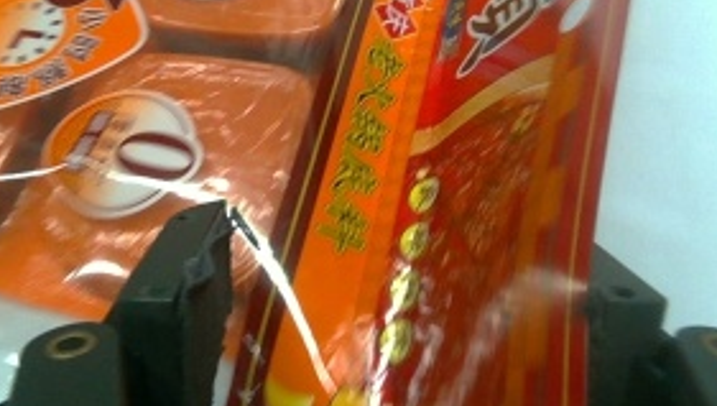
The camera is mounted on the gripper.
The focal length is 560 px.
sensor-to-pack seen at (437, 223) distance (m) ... 0.13
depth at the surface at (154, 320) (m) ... 0.07
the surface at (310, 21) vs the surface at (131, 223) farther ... surface at (310, 21)
